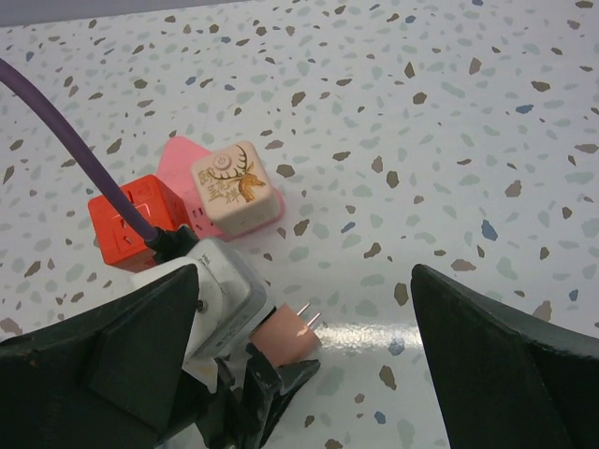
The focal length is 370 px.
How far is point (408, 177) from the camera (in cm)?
37.4
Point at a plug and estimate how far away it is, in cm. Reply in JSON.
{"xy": [285, 337], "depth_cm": 29.6}
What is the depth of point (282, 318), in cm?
30.2
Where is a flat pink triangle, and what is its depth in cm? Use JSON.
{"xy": [182, 155], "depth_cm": 36.2}
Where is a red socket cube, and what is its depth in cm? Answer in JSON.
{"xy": [166, 199], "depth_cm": 29.5}
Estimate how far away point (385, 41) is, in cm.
46.0
